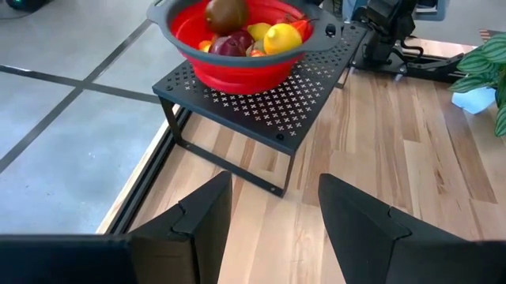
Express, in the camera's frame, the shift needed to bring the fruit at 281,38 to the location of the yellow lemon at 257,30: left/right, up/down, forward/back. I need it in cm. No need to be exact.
3 centimeters to the left, then 5 centimeters up, then 9 centimeters forward

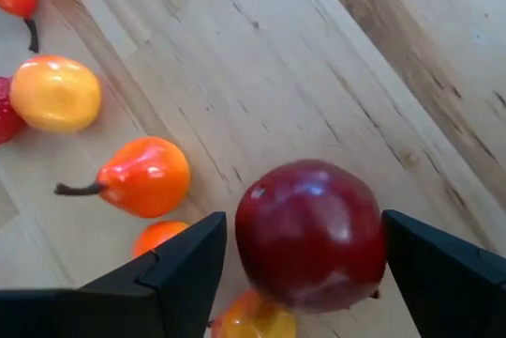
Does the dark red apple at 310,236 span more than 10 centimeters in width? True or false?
false

